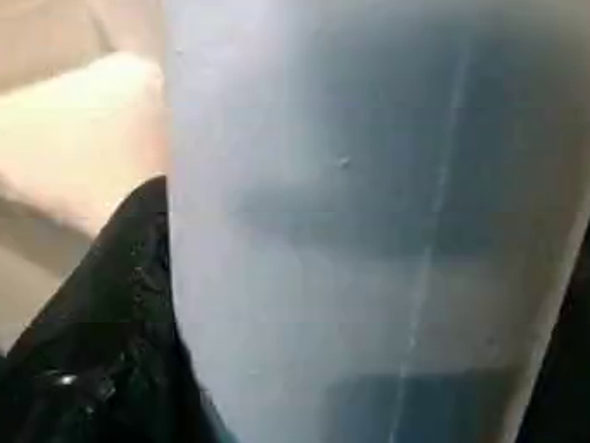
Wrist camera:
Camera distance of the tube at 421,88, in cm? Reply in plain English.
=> The tube at 421,88 is at a depth of 4.7 centimeters.
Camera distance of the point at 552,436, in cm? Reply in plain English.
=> The point at 552,436 is at a depth of 7.2 centimeters.
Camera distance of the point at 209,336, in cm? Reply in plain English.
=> The point at 209,336 is at a depth of 6.6 centimeters.
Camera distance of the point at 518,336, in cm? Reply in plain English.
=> The point at 518,336 is at a depth of 6.3 centimeters.
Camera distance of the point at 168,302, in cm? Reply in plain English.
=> The point at 168,302 is at a depth of 7.3 centimeters.
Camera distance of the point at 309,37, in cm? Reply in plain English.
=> The point at 309,37 is at a depth of 4.6 centimeters.
